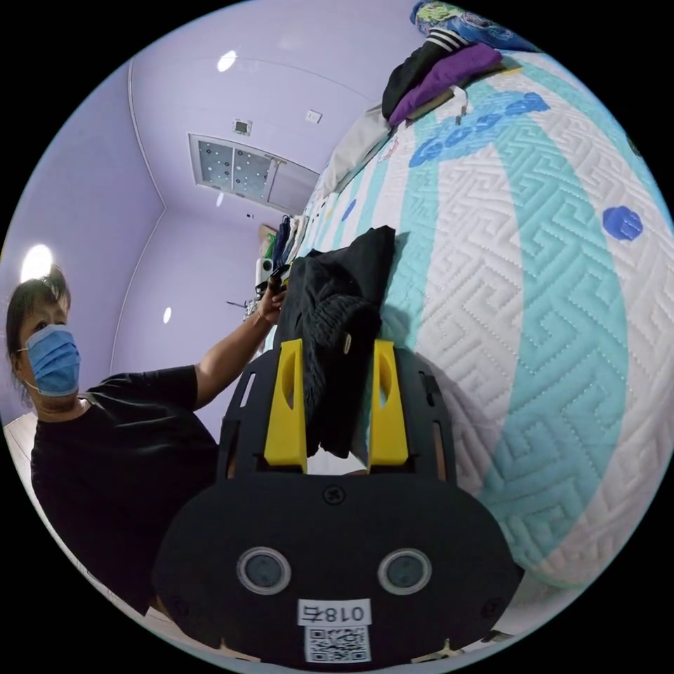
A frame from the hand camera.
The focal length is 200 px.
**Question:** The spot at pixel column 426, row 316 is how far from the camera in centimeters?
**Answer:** 15.4

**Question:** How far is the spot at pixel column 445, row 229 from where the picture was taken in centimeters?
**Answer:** 15.5

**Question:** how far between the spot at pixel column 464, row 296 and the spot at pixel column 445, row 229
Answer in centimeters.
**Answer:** 8.0

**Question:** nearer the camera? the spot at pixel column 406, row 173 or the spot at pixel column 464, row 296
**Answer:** spot at pixel column 464, row 296

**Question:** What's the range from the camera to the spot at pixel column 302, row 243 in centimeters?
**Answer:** 99.1

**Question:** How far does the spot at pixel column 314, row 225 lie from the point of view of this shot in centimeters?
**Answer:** 84.7

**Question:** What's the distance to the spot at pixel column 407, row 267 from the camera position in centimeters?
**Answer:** 19.1

